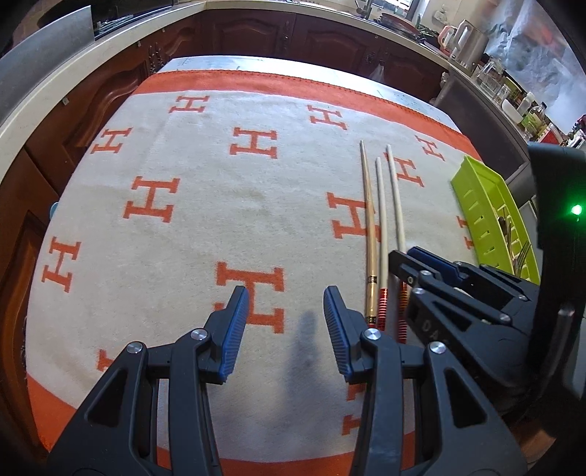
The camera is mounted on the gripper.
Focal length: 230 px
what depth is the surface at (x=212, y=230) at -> about 159mm
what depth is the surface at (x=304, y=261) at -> about 161mm
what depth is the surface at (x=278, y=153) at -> about 209mm
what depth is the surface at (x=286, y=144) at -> about 217mm
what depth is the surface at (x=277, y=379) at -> about 118mm
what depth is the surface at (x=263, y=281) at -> about 149mm
